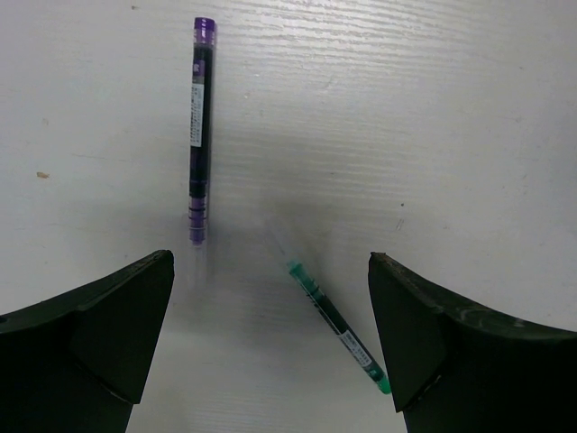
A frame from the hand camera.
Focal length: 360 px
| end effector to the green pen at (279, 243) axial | 4 centimeters. |
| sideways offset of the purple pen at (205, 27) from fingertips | Left: 3 centimeters. |
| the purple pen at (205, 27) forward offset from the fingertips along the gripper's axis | 9 centimeters. |
